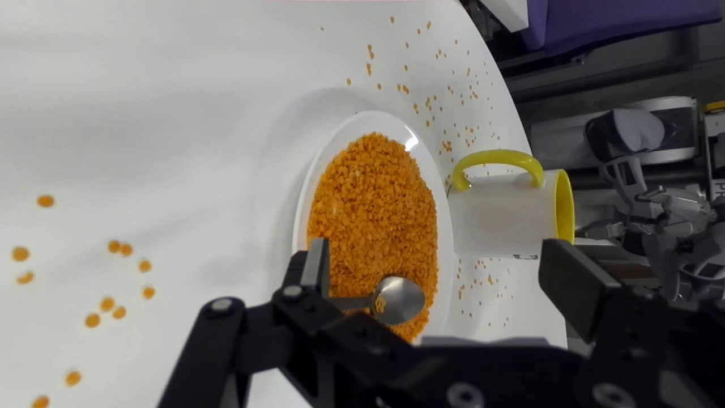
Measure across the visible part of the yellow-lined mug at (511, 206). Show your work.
True size: about 9.7 cm
Edge pixels: (508, 257), (515, 150)
Size in the image = sqrt((515 - 508)^2 + (257 - 150)^2) = 107 px
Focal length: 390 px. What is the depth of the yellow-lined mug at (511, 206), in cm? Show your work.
Distance = focal length * true size / size in the image = 390 * 9.7 / 107 = 35.4 cm
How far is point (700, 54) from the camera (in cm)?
208.8
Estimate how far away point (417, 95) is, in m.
0.339
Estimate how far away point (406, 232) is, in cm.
27.9
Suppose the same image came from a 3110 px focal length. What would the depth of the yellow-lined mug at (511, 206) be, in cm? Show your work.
Distance = focal length * true size / size in the image = 3110 * 9.7 / 107 = 281.9 cm
